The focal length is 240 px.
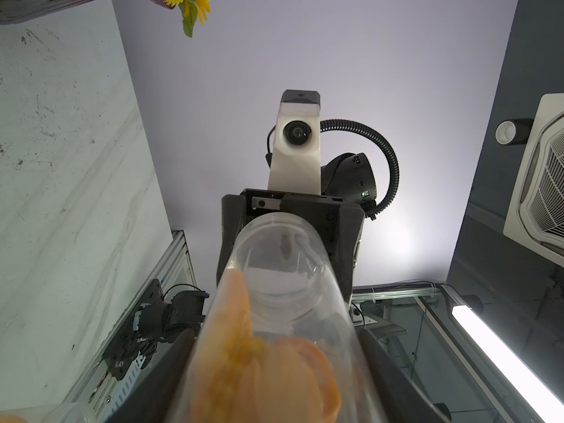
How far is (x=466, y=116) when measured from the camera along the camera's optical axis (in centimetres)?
67.6

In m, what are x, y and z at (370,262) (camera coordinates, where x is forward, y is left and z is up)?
(0.866, -0.318, -0.173)

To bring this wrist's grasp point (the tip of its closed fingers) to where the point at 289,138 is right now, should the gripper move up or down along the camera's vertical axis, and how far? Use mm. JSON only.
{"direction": "up", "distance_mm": 104}

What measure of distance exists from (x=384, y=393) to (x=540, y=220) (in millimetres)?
2336

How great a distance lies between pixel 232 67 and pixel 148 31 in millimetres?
209

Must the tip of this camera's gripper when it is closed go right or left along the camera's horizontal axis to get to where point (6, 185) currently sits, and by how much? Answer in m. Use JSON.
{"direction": "left", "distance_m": 0.327}

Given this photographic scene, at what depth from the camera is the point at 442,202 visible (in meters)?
0.778

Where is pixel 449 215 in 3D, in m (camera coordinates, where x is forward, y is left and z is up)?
(0.799, -0.555, -0.013)

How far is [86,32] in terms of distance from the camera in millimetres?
420

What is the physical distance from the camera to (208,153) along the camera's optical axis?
2.260 ft

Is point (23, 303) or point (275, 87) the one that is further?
point (275, 87)

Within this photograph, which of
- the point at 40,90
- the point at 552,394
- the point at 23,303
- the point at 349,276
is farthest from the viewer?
the point at 552,394

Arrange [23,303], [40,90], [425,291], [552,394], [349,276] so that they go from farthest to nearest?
[425,291] > [552,394] > [40,90] > [23,303] > [349,276]

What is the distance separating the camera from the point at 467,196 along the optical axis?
77.3 cm

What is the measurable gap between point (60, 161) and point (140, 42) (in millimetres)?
391

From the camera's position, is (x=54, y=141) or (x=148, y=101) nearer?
(x=54, y=141)

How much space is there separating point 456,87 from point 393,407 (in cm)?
81.4

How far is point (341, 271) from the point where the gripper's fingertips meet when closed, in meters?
0.078

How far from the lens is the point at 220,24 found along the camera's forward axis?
56.9 centimetres

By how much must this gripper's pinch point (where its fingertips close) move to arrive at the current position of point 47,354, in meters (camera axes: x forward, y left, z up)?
(0.217, 0.312, -0.130)

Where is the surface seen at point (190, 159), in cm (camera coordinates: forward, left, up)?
(69.4, 27.0, 14.3)

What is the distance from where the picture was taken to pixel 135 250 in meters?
0.522

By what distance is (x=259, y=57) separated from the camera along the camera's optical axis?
0.601 metres

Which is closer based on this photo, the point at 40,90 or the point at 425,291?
the point at 40,90

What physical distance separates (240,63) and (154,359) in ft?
2.305

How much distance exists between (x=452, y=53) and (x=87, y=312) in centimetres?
95.4

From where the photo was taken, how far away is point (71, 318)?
0.352 meters
